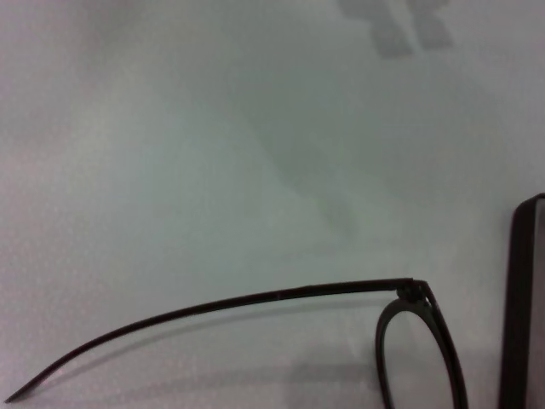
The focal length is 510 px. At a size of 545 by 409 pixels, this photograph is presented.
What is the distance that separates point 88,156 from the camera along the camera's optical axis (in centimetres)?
21.2

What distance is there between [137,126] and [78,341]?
0.09 metres

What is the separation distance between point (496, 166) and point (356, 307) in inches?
4.22

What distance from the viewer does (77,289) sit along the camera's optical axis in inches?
7.77

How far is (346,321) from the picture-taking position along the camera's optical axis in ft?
0.71

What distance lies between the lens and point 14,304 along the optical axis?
0.624ft

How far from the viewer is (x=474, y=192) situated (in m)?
0.25

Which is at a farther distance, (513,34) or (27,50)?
(513,34)

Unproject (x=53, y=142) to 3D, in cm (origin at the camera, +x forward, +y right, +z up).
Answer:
(21.0, -9.1, 2.5)

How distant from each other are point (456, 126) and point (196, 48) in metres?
0.13

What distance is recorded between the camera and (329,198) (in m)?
0.23

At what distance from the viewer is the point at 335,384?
8.21 inches

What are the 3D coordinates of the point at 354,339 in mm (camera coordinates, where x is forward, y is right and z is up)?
(216, 32, -56)

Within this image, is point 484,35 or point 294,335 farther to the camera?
point 484,35

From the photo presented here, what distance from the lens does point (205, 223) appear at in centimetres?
21.5

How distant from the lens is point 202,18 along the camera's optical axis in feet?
0.80

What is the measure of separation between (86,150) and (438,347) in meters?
0.17

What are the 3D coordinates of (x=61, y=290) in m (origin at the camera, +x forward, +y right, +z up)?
(0.196, -0.082, -0.032)

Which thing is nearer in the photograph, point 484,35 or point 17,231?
point 17,231

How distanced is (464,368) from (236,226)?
0.12 metres
